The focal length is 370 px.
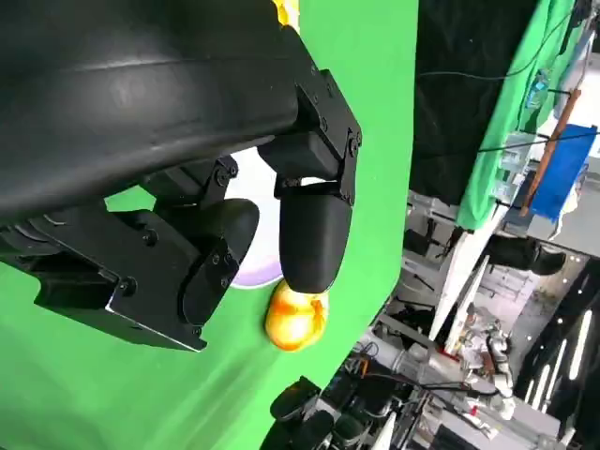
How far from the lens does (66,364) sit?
236 mm

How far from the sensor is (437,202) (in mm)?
1046

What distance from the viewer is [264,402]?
498 mm

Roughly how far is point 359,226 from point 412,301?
2830mm

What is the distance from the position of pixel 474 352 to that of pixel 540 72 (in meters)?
2.32

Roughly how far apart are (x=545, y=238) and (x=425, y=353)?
1905 mm

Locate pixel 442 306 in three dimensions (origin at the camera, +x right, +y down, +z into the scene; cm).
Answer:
(52.0, 30.4, 139.9)

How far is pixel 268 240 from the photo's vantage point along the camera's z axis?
368 millimetres

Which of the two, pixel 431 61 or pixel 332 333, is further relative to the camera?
pixel 431 61

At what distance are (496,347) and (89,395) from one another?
2814 mm

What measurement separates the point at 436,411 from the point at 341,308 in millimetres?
2731

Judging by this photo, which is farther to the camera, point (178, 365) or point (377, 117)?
point (377, 117)

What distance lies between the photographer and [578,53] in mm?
1173

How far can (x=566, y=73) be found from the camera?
3.757ft

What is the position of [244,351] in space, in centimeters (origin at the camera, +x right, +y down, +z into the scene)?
(-6.7, 13.8, 40.8)

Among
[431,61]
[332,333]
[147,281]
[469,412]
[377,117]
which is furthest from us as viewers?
[469,412]

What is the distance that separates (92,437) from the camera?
0.897 ft

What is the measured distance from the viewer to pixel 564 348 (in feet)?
11.42

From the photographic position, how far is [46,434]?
0.24m

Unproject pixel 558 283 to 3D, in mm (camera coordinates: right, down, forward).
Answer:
(2513, 570, 3627)

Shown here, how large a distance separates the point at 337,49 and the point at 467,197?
0.73 meters

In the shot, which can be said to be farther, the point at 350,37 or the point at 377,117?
the point at 377,117

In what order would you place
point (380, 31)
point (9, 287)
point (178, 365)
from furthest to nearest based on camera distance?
point (380, 31)
point (178, 365)
point (9, 287)
